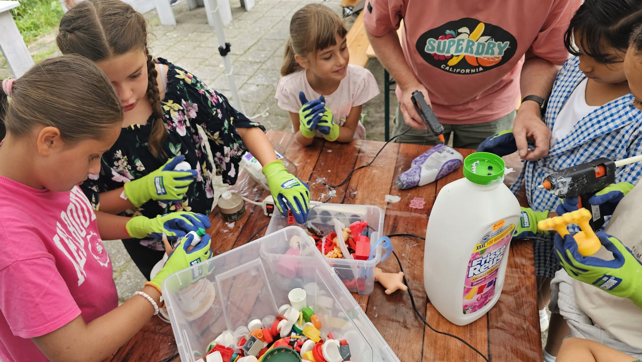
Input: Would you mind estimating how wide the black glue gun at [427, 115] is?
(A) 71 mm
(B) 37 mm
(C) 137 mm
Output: B
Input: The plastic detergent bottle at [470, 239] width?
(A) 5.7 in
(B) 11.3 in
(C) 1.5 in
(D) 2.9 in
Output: A
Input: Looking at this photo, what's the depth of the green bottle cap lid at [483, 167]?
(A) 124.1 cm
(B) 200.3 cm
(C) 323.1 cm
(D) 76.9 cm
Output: D
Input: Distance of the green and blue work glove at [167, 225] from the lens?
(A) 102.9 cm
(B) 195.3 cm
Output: A
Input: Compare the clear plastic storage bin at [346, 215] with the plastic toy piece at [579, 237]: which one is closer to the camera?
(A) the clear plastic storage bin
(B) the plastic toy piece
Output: B
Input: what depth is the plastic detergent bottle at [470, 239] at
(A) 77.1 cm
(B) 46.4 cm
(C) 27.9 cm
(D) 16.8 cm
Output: A
